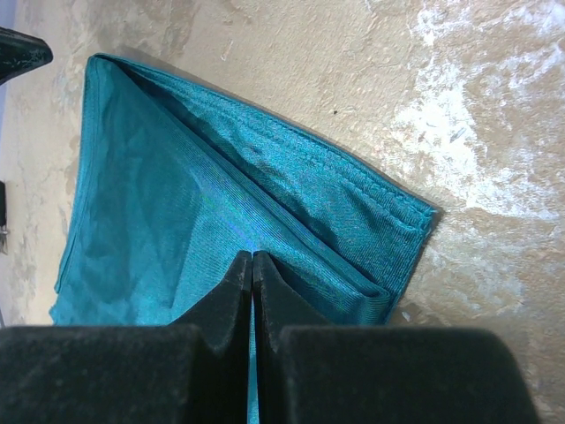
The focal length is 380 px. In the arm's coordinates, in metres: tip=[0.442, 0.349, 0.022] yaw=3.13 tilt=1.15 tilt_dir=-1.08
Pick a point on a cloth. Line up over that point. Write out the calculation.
Cloth: at (209, 181)
Spot straight below the gripper: (265, 256)
Error right in the image: about -0.033 m
Error up in the image: about 0.034 m
Image right, in the arm's axes = (cos(yaw), sin(yaw)) = (cos(3.13), sin(3.13)) = (-1.000, 0.012)
Image up, in the arm's axes = (-sin(yaw), cos(yaw)) = (-0.012, -1.000)
Move = error right * image right + error up * image up = -0.033 * (-1.000, 0.012) + 0.034 * (-0.012, -1.000) = (0.033, -0.034) m
Goal = tip + move = (0.442, 0.349) + (0.033, -0.034) = (0.475, 0.315) m
Distance to move = sqrt(0.033^2 + (-0.034)^2) = 0.047 m
Lined up to begin with (within 0.02 m)? 0.047 >= 0.02, so no
